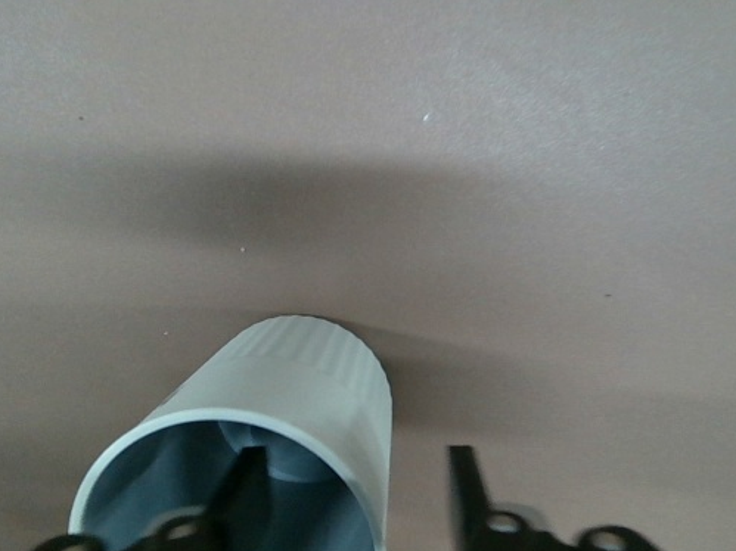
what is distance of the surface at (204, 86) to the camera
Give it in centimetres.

21.7 cm.

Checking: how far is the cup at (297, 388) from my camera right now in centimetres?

16.7 cm.

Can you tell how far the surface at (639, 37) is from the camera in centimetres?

19.8 cm.

